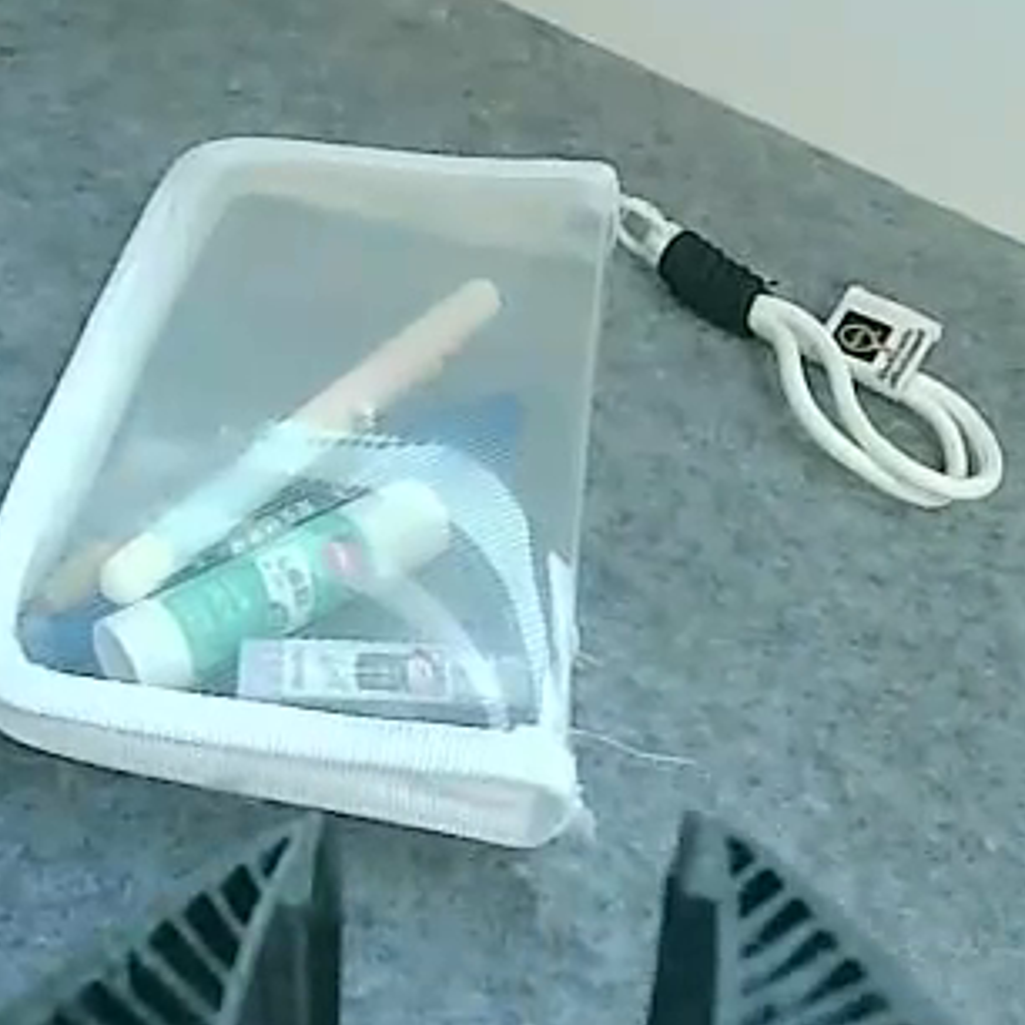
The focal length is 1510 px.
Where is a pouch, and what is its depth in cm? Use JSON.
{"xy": [319, 269], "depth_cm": 42.6}
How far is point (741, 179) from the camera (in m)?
0.496
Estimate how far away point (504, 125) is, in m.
0.494
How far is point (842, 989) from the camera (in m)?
0.107
